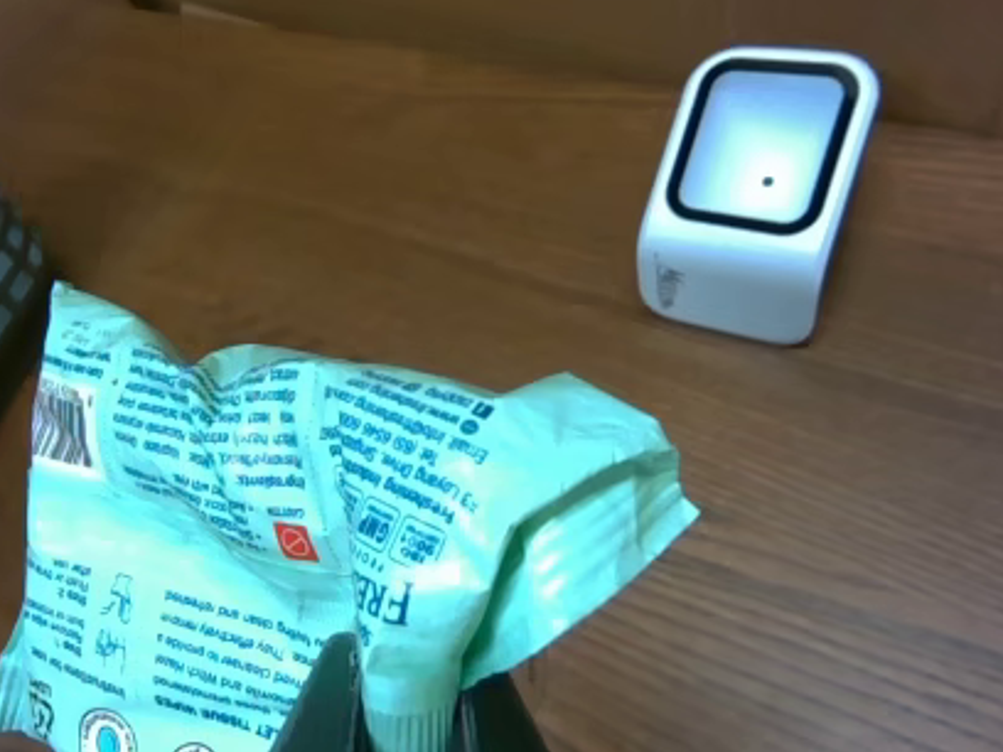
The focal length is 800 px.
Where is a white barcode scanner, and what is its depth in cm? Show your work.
Location: (773, 124)
Edges: (713, 328), (792, 49)
Span in the image = sqrt((792 - 713)**2 + (328 - 49)**2) = 290 px
True span ~ 13.9 cm
Distance from the camera = focal length * true span / span in the image = 800 * 13.9 / 290 = 38.3 cm
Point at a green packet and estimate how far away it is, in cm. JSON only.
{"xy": [286, 500], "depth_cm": 10.6}
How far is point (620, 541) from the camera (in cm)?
8.6
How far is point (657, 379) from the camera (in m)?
0.43
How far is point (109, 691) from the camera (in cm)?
12.8
